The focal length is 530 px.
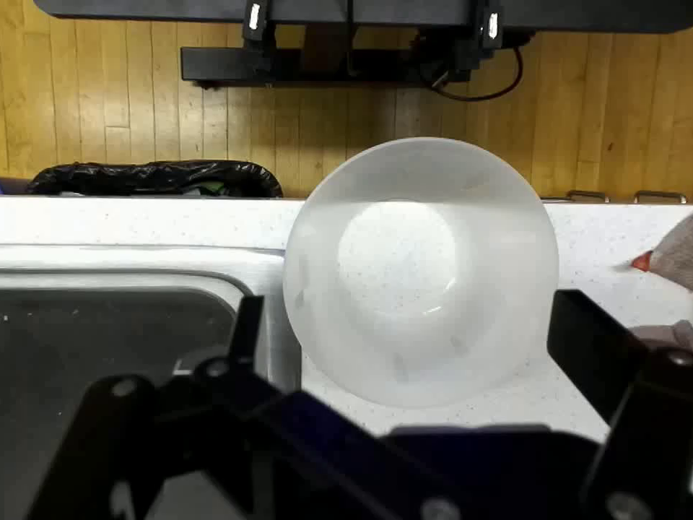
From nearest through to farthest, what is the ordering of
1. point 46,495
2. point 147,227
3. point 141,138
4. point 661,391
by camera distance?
1. point 46,495
2. point 661,391
3. point 147,227
4. point 141,138

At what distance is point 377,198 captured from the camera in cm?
45.3

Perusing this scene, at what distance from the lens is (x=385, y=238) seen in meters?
0.465

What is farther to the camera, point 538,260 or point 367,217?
point 367,217

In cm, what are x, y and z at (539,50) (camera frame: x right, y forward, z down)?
(47.5, 133.5, -51.7)

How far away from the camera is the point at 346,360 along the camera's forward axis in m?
0.421

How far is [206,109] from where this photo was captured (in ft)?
4.159

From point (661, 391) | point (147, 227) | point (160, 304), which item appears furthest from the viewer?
point (160, 304)

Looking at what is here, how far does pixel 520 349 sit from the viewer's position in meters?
0.401

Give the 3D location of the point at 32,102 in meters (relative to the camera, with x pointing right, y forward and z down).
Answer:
(-0.760, 1.222, -0.382)

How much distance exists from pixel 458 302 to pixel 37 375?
0.475m

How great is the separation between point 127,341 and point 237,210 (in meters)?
0.248

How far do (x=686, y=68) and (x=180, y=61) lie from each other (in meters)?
1.269

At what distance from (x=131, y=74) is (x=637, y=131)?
1.281m

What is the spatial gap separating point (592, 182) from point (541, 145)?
0.170 metres

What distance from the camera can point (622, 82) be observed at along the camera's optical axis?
137.7 cm

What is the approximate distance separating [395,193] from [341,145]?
89.9 centimetres

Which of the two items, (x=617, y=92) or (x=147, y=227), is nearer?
(x=147, y=227)

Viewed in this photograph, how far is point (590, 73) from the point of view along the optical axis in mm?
1362

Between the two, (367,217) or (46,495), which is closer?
(46,495)

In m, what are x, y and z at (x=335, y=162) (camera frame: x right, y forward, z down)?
(-0.030, 1.323, -0.246)

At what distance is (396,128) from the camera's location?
1326 mm

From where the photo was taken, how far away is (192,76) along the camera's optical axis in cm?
117.7
